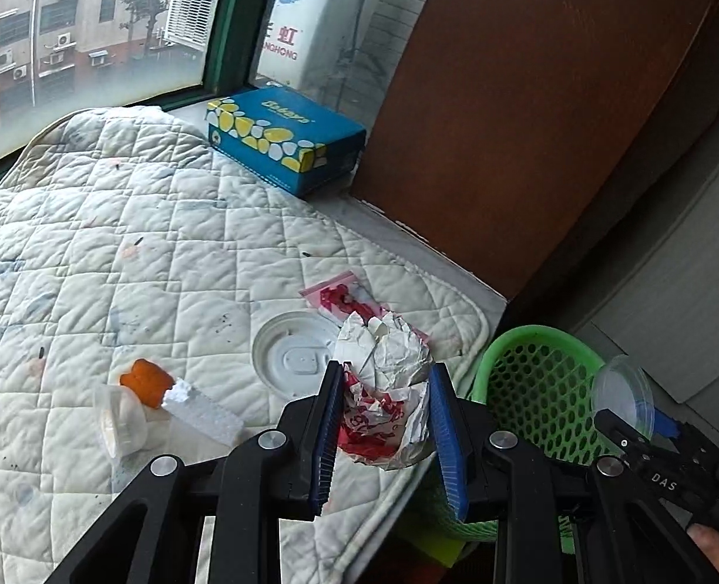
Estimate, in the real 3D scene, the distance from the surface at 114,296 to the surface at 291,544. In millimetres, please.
295 mm
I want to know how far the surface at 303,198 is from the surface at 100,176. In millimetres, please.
Estimated: 324 mm.
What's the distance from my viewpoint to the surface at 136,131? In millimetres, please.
That's 472 mm.
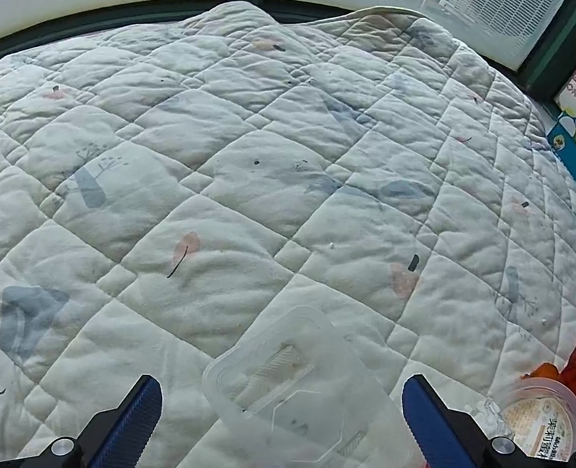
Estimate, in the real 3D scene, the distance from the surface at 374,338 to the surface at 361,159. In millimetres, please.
134 mm
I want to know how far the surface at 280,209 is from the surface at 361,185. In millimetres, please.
Estimated: 63 mm.
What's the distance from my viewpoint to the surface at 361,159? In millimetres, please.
That's 240 mm.
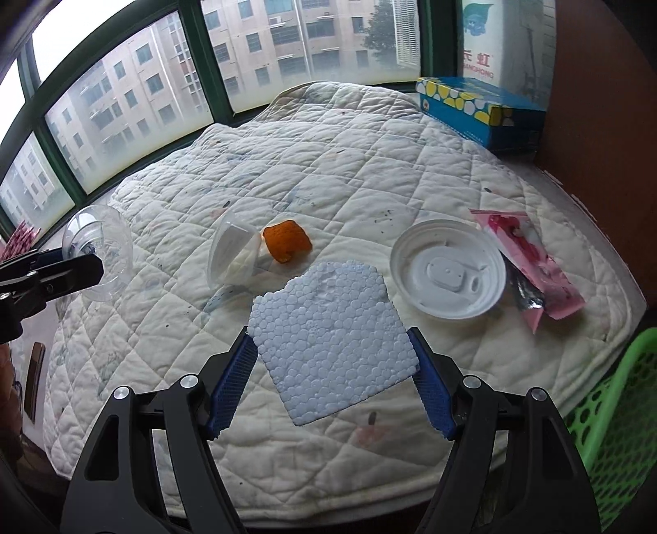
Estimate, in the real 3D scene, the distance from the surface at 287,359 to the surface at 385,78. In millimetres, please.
768 mm
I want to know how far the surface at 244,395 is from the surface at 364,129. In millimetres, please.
Estimated: 421 mm.
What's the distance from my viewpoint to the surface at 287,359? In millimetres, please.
That's 95 mm.
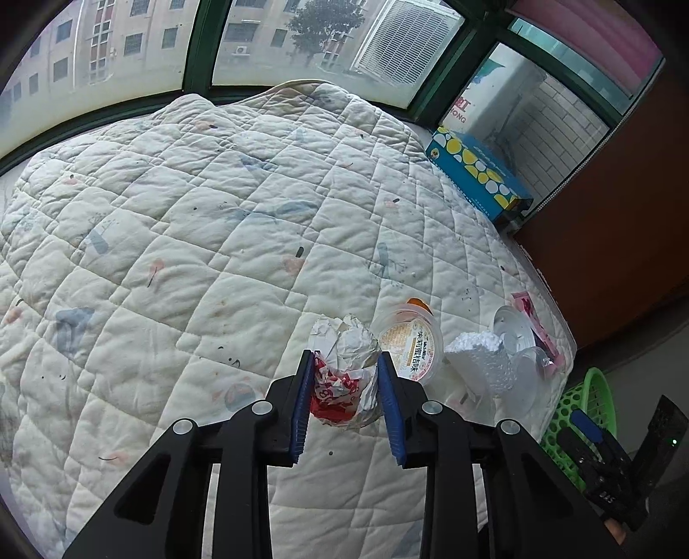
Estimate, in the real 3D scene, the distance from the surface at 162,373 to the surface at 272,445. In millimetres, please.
138 mm
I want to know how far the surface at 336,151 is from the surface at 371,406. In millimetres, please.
Estimated: 375 mm.
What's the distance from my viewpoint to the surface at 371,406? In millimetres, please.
That's 115 mm.
